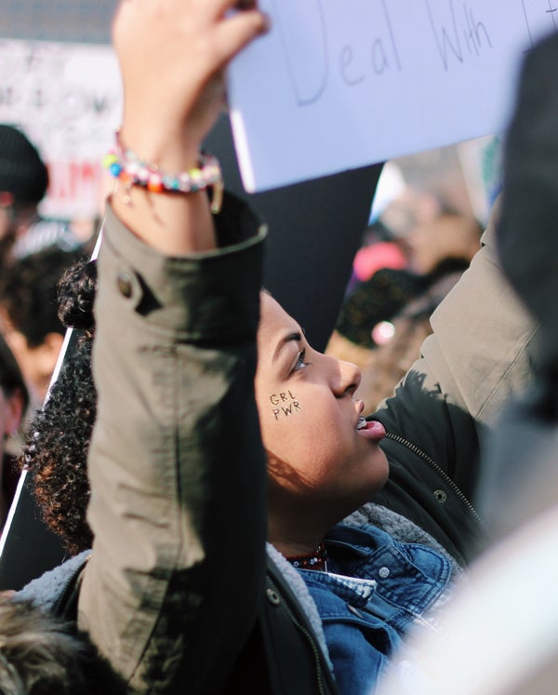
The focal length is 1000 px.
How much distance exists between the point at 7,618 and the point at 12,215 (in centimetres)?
263

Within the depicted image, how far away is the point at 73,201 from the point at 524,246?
396 centimetres

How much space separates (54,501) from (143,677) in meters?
0.53

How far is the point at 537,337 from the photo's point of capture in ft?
6.02

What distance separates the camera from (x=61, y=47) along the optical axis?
4.38 m

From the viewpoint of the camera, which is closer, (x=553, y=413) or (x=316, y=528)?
(x=553, y=413)

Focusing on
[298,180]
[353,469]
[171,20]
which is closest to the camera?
[171,20]

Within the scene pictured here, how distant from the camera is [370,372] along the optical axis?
12.2 feet

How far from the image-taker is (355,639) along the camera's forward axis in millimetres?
1399

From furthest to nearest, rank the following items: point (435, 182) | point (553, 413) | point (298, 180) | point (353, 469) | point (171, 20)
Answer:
point (435, 182) → point (353, 469) → point (298, 180) → point (171, 20) → point (553, 413)

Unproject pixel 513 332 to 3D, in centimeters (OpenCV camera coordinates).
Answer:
(44, -3, 186)

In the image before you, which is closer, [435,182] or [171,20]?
[171,20]

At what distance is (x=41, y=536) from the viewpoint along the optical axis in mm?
1801

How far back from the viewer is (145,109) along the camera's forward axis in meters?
0.88

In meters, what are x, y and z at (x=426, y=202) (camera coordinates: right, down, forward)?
(0.77, -0.75, 5.18)

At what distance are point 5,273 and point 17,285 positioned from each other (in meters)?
0.08

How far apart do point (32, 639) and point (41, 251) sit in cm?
257

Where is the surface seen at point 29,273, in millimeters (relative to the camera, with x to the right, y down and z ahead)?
(-855, -255, 3408)

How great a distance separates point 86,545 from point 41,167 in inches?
91.3

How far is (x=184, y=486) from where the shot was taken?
3.17 feet

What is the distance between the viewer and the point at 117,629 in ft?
3.52

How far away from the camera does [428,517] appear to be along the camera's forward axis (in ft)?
6.13

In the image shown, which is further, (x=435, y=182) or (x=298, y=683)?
(x=435, y=182)
